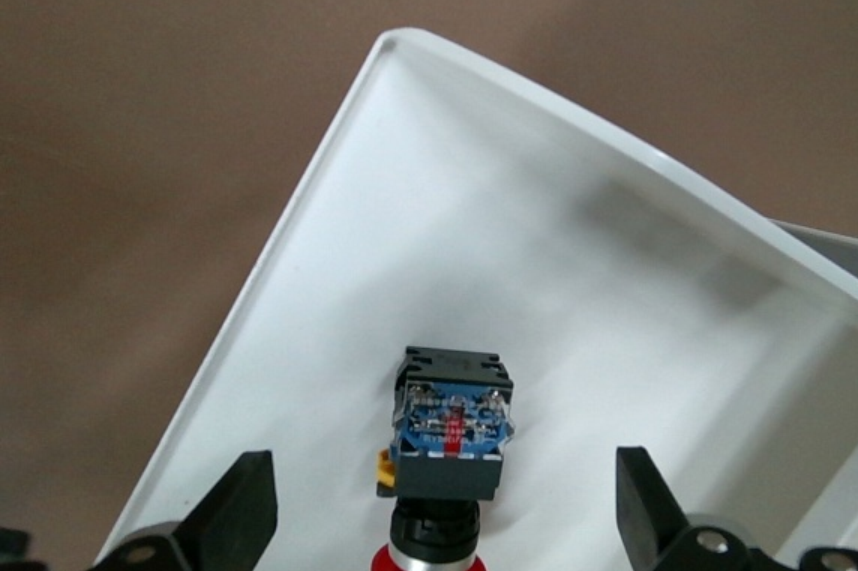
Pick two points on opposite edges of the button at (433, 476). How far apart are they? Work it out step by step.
Physical size ≈ 3.8 cm
Opposite edges: (377, 467), (496, 488)
Size in pixels = sqrt((496 - 377)^2 + (488 - 467)^2) = 121 px
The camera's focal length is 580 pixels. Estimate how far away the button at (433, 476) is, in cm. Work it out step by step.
Depth = focal length * physical size / size in pixels = 580 * 3.8 / 121 = 18.2 cm
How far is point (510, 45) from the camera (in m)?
0.323
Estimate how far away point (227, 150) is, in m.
0.315
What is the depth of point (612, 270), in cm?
20.0
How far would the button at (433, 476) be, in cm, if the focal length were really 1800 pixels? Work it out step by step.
Depth = focal length * physical size / size in pixels = 1800 * 3.8 / 121 = 56.5 cm
